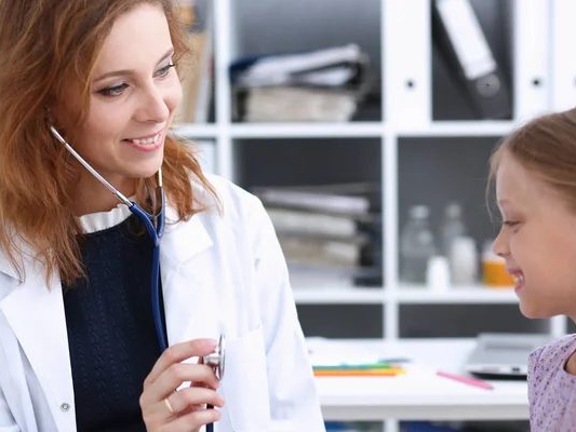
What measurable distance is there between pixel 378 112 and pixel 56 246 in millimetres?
1718

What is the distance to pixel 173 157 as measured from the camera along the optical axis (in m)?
1.51

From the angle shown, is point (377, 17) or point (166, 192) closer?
point (166, 192)

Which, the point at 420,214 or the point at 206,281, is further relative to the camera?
the point at 420,214

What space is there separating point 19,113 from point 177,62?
0.87 ft

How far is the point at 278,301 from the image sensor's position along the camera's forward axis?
148cm

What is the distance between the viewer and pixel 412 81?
261 centimetres

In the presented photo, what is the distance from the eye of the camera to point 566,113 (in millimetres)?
1169

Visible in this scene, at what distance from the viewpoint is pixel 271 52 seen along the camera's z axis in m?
2.98

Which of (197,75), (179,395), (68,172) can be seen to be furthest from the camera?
(197,75)

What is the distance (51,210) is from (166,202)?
18cm

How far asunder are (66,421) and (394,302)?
1.46 metres

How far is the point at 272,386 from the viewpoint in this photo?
1453mm

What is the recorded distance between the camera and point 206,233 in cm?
149

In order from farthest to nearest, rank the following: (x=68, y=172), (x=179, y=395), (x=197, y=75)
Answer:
1. (x=197, y=75)
2. (x=68, y=172)
3. (x=179, y=395)

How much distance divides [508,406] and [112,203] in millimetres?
778

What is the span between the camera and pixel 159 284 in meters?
1.44

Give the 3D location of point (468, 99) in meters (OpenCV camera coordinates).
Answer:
(0.53, -0.34, 2.78)

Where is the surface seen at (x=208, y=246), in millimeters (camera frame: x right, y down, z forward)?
(-123, 48, 1472)

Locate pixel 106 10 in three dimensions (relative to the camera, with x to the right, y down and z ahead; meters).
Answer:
(-0.24, -0.28, 1.28)

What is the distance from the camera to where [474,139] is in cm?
302

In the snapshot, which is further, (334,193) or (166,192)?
(334,193)

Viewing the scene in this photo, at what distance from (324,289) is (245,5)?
927mm
